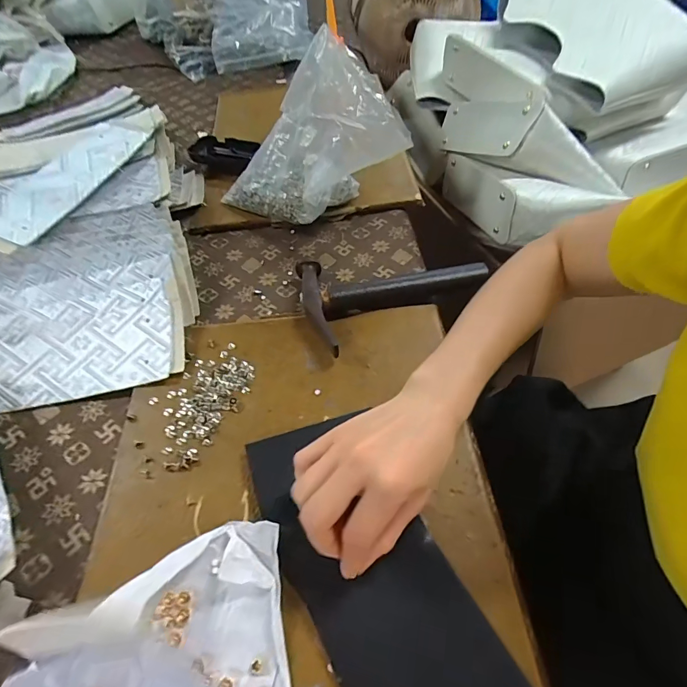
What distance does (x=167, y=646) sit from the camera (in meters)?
0.269

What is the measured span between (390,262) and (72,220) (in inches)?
15.03

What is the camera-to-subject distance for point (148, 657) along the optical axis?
263 millimetres

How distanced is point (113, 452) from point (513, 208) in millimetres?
618

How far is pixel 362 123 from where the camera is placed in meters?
0.422

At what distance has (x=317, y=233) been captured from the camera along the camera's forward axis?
20.85 inches

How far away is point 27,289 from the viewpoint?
1.477ft

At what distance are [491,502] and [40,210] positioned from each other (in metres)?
0.573

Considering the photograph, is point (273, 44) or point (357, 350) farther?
point (273, 44)

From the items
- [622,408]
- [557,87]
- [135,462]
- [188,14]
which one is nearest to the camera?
[135,462]

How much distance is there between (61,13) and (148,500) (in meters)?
1.227

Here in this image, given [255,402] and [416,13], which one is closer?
[255,402]

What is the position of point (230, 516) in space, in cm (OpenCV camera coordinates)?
(-9.1, 13.9, 32.3)

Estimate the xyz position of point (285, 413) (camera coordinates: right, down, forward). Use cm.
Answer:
(-5.4, 6.5, 37.4)

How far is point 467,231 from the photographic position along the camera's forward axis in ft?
2.516

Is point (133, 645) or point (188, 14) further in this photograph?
point (188, 14)

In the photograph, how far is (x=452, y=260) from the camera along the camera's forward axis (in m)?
0.788

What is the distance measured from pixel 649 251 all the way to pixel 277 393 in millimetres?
319

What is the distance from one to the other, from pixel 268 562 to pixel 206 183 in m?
0.531

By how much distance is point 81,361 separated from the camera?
41.7cm

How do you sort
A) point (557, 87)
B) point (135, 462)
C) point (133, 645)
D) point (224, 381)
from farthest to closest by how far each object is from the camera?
1. point (557, 87)
2. point (224, 381)
3. point (135, 462)
4. point (133, 645)

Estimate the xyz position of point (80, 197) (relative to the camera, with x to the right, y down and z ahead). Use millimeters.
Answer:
(-314, -175, 480)

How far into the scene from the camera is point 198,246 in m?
0.531
